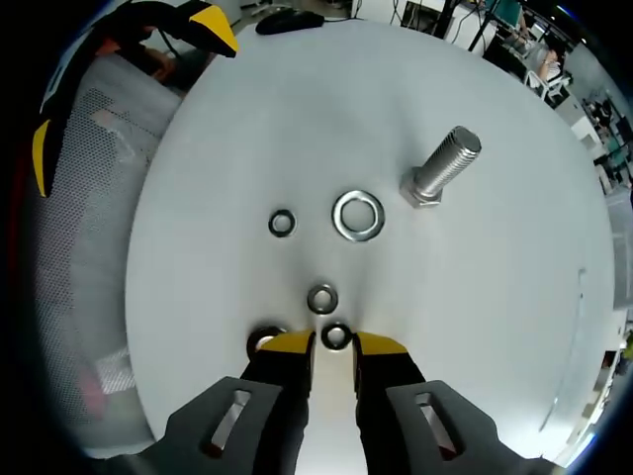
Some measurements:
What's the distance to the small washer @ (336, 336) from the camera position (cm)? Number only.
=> 12.0
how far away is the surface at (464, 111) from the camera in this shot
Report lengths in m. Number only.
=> 0.161
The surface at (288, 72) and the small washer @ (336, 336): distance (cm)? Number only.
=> 24.8
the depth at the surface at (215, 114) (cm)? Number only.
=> 15.9
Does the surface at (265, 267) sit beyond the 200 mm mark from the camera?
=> no
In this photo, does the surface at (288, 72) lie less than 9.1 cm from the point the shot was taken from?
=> no
